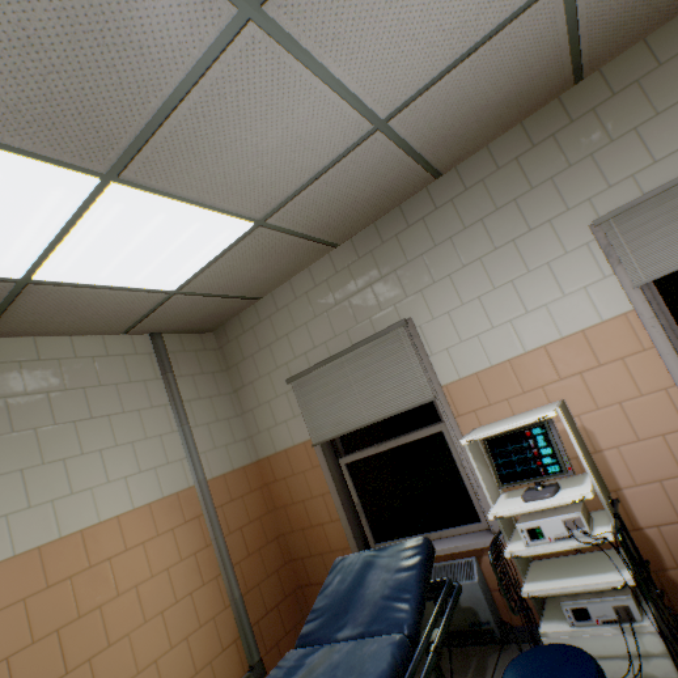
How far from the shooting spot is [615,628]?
6.65ft

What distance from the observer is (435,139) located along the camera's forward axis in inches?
104

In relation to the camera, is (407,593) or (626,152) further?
(626,152)

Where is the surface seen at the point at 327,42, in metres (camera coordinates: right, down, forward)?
(-0.04, -1.21, 1.71)

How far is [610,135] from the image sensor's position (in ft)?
8.44

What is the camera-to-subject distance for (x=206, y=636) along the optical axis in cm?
320

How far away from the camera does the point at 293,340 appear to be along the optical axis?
3.97m

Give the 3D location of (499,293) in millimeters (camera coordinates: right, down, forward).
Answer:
(1141, -320, 2954)

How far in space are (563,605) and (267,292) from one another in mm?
3221

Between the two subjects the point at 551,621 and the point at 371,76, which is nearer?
the point at 371,76

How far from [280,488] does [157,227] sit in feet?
8.97

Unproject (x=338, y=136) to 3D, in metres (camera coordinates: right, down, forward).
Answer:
(0.00, -1.10, 2.28)

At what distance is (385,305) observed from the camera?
344 cm

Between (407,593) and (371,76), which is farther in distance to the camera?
(407,593)

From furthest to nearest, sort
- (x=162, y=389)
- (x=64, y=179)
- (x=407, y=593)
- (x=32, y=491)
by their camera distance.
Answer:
(x=162, y=389)
(x=32, y=491)
(x=407, y=593)
(x=64, y=179)

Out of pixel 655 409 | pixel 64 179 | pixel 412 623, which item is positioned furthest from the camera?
pixel 655 409

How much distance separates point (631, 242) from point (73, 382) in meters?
3.95

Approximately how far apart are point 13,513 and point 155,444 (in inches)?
40.8

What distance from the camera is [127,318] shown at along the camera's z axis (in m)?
3.46

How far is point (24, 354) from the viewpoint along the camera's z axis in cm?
306

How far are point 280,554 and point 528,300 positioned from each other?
3.22 meters

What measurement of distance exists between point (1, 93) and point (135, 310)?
2.08 meters

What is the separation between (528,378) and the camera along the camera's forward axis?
287cm
